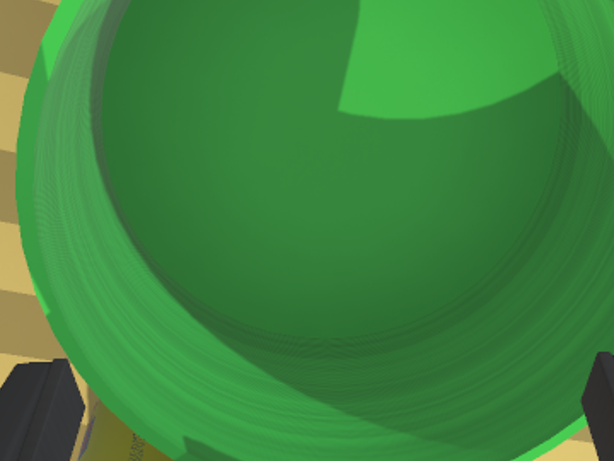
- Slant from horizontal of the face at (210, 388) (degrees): 89°
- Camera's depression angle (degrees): 69°
